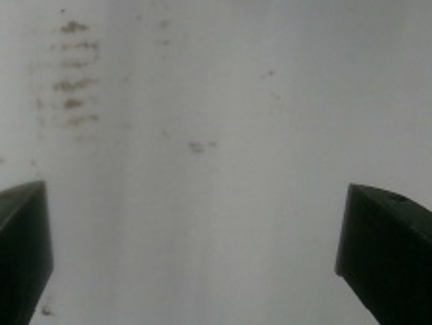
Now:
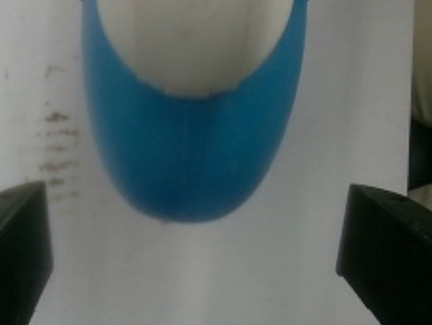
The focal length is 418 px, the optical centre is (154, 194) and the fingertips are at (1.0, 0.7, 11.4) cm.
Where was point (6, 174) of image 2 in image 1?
[15, 97]
